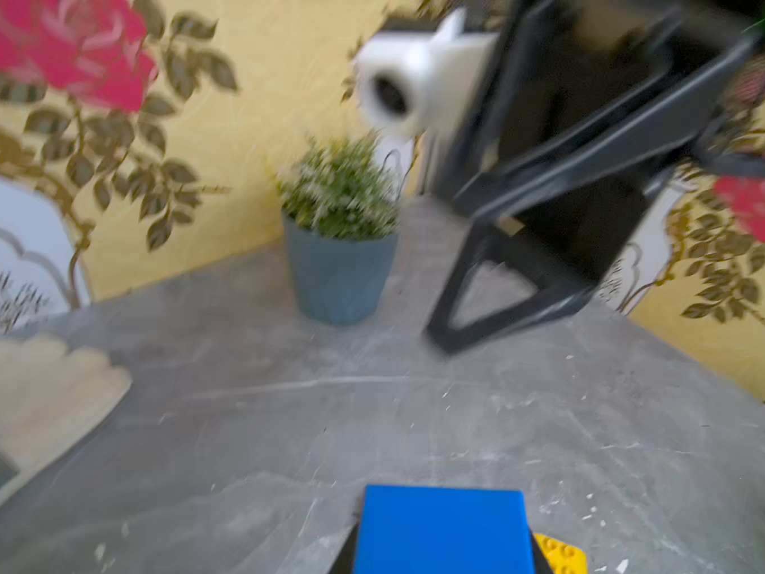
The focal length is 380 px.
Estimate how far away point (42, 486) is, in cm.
28.5
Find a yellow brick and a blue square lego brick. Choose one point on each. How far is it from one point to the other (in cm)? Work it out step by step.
Yellow brick: at (565, 556), depth ≈ 31.4 cm
Blue square lego brick: at (445, 552), depth ≈ 6.5 cm
Difference across the image ≈ 17.9 cm
Depth difference = 31.4 − 6.5 = 24.9 cm
Total distance = √(difference across the image² + depth difference²) = √(17.9² + 24.9²) = 30.7 cm
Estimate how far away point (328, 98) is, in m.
0.563
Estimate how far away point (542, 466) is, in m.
0.396
